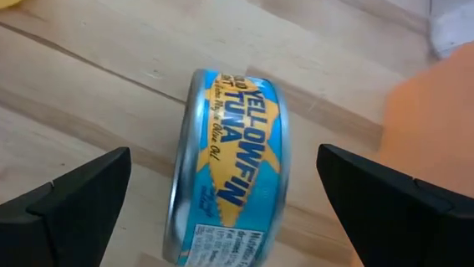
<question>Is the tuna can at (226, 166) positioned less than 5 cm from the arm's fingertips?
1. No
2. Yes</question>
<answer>2</answer>
